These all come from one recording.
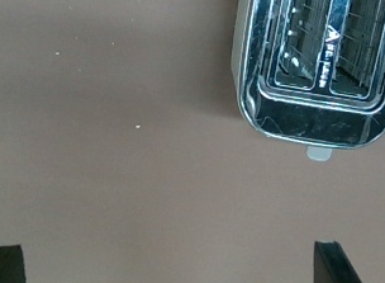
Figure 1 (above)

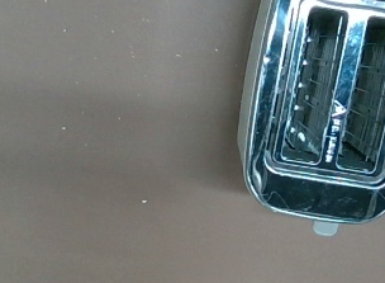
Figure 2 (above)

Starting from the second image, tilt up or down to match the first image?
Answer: down
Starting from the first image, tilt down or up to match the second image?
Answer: up
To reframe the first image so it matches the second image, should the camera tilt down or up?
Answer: up
